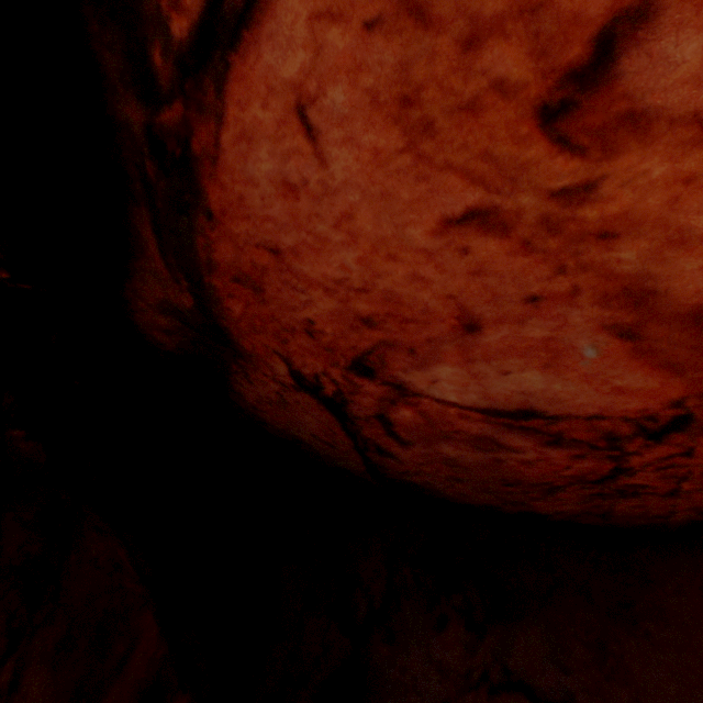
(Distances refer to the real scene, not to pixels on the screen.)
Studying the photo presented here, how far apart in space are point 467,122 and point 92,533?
5.61 meters

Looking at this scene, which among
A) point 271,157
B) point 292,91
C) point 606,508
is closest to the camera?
point 292,91

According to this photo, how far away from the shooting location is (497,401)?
145 inches

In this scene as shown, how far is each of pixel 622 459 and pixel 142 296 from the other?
22.0 ft

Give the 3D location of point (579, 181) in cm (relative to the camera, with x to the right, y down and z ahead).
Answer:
(158, -117, 243)

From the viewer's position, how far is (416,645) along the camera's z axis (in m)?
4.38

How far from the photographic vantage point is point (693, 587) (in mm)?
3705

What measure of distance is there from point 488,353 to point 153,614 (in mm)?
4227

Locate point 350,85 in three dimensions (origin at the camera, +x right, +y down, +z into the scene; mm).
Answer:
(-4, -2029, 2678)

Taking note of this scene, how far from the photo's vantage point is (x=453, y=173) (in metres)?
2.71

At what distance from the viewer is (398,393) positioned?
4.19m

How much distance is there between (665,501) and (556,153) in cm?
379

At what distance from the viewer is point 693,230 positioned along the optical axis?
7.61 feet

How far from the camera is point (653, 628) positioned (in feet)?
11.8

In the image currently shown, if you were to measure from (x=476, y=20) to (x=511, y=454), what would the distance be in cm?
384

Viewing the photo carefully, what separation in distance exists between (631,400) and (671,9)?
2.67 meters

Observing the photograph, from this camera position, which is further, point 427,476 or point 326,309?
point 427,476

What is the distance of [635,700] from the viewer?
3.27 metres

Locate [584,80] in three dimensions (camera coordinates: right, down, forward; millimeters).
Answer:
(1432, -1661, 2156)

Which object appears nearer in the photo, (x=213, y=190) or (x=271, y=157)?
(x=271, y=157)

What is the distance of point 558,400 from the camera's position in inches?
133

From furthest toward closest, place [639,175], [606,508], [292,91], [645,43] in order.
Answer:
[606,508] → [292,91] → [639,175] → [645,43]

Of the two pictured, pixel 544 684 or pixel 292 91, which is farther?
pixel 544 684
